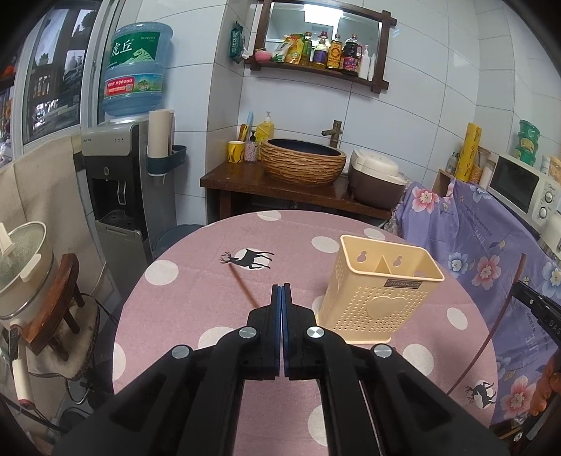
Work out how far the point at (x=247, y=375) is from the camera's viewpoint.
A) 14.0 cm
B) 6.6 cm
B
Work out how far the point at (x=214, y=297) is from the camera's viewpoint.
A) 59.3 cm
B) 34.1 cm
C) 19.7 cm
B
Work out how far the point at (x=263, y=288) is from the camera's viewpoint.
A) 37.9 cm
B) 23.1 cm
A
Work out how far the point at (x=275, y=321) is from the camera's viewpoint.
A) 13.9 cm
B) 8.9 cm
B
